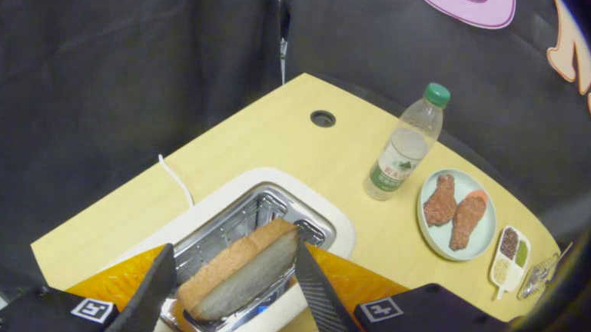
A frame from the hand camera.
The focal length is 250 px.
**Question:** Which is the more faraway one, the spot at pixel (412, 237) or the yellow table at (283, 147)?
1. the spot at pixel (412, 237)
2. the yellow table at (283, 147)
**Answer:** 2

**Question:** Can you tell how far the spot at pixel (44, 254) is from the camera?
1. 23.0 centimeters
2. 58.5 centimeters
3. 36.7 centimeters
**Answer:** 1

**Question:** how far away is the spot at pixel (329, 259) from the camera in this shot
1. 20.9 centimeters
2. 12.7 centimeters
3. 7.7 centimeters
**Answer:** 2

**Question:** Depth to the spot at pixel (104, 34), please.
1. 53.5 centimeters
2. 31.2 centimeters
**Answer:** 2

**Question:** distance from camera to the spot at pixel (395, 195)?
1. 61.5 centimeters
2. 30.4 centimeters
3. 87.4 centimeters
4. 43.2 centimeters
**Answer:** 4

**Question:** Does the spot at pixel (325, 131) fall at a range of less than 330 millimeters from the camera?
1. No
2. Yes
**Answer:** 1

